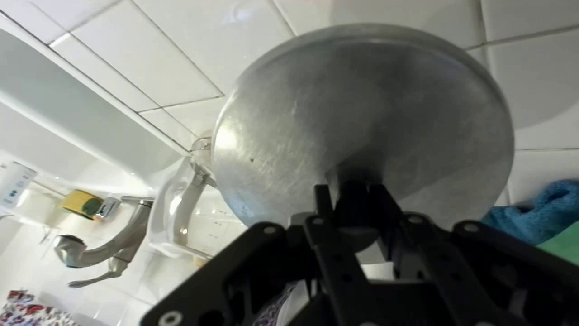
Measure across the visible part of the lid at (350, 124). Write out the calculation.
Physical size ≈ 13.5 cm
Endpoints: (216, 123), (512, 127)
Apparent size = √((512 - 216)² + (127 - 123)²) = 296 px
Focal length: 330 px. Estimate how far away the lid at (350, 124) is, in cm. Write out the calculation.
Depth = focal length × physical size / apparent size = 330 × 13.5 / 296 = 15.1 cm
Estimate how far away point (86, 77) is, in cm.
38.9
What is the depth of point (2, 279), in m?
1.269
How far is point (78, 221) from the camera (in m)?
1.282
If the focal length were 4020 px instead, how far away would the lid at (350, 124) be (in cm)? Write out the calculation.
Depth = focal length × physical size / apparent size = 4020 × 13.5 / 296 = 183.3 cm
